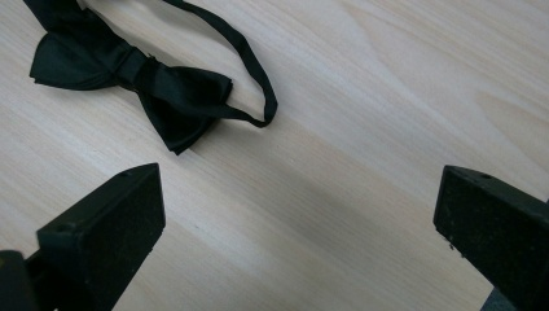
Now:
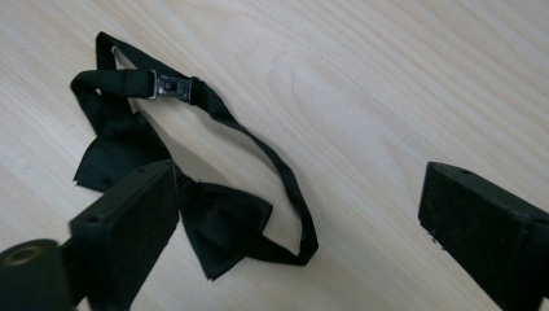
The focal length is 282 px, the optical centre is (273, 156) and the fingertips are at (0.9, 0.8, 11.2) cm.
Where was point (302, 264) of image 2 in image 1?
[262, 126]
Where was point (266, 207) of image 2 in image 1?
[225, 82]
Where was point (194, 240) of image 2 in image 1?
[150, 112]
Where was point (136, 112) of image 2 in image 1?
[85, 8]
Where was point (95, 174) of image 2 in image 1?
[51, 68]
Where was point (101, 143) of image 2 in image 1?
[52, 36]
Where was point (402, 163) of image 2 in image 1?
[363, 23]
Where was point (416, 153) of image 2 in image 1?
[378, 10]
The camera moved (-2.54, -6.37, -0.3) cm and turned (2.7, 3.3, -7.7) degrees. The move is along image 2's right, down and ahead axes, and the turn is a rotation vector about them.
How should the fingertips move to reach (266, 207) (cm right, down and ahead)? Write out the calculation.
Match in image 1: (225, 82)
Lens distortion: small
With the camera's turn undone = (225, 82) rotated by (-2.7, -3.3, 7.7) degrees = (218, 88)
Parallax in y = 88 - 207 = -119 px
Pixels from centre = 88 - 156 = -68 px
Depth = (focal length * move down - pixels from centre * move ahead) / parallax = (282 * (-6.37) - (-68) * (-0.3)) / (-119) = (-1796.34 - 20.4) / (-119) = -1816.74 / (-119) = 15.3 cm
Right of the camera = (x - centre x) * depth / focal length = (266 - 273) * 15.3 / 282 = -0.4 cm
Down from the camera = (y - centre y) * depth / focal length = (207 - 156) * 15.3 / 282 = 2.8 cm
From the fingertips = (right, down, depth) - fingertips = (-0.4, 2.8, 15.3) - (0.9, 0.8, 11.2) = (-1.3, 2.0, 4.1) cm
Between the fingers? no
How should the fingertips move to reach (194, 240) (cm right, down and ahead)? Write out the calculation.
Match in image 1: (150, 112)
Lens distortion: small
With the camera's turn undone = (150, 112) rotated by (-2.7, -3.3, 7.7) degrees = (138, 107)
Parallax in y = 107 - 240 = -133 px
Pixels from centre = 107 - 156 = -49 px
Depth = (focal length * move down - pixels from centre * move ahead) / parallax = (282 * (-6.37) - (-49) * (-0.3)) / (-133) = (-1796.34 - 14.7) / (-133) = -1811.04 / (-133) = 13.6 cm
Right of the camera = (x - centre x) * depth / focal length = (194 - 273) * 13.6 / 282 = -3.8 cm
Down from the camera = (y - centre y) * depth / focal length = (240 - 156) * 13.6 / 282 = 4.1 cm
From the fingertips = (right, down, depth) - fingertips = (-3.8, 4.1, 13.6) - (0.9, 0.8, 11.2) = (-4.7, 3.3, 2.4) cm
Between the fingers? no
